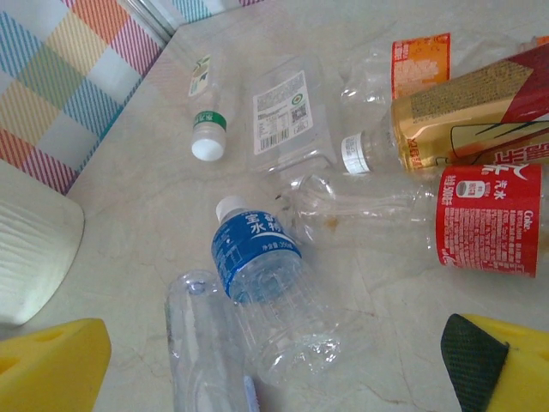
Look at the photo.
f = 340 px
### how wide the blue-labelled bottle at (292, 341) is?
6.8 cm

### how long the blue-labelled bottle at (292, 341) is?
15.8 cm

